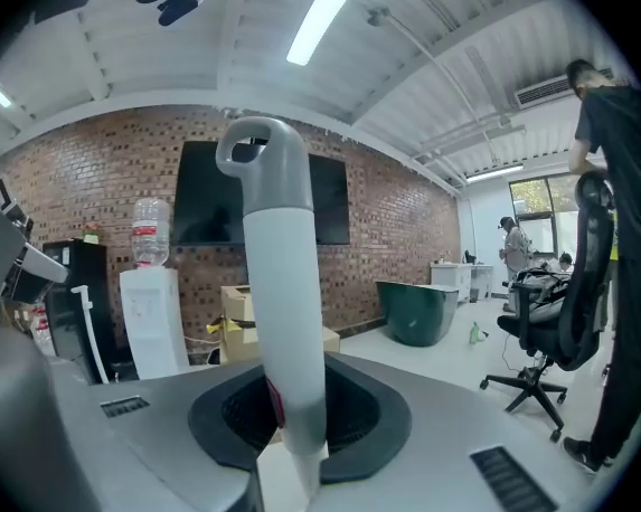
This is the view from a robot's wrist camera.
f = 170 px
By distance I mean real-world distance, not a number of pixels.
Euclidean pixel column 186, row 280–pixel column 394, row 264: 257 cm.
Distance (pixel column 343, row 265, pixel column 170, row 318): 173 cm.
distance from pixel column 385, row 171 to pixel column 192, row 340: 322 cm.
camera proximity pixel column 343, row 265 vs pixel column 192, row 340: Pixel column 192, row 340.
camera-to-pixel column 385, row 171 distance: 243 cm.
